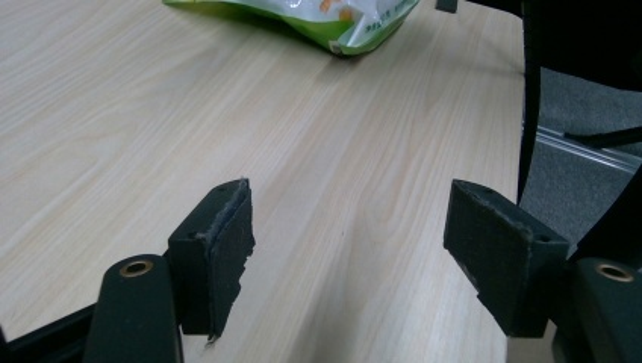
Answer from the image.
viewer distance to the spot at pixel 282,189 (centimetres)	18.5
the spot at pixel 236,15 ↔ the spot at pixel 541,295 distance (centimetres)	30.3
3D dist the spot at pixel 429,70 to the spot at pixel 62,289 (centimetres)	27.3
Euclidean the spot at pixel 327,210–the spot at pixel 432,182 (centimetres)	6.7
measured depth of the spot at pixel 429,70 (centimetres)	26.6
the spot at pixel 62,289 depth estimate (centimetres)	14.4
